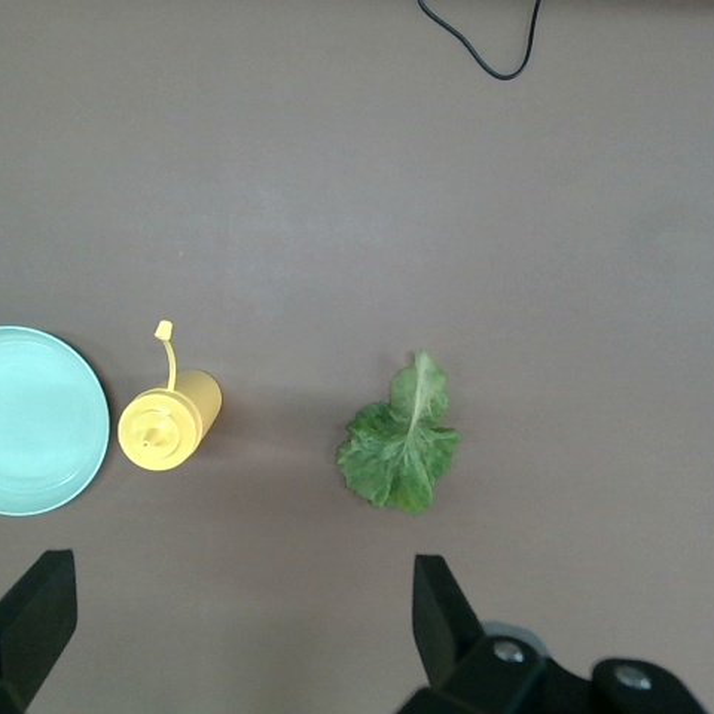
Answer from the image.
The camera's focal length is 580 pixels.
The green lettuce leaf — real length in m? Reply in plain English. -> Probably 0.159 m.
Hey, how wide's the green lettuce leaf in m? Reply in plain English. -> 0.109 m, roughly.
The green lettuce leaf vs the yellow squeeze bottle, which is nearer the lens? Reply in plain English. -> Going with the yellow squeeze bottle.
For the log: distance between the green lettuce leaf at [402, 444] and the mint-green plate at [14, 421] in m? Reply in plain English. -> Just about 0.408 m.
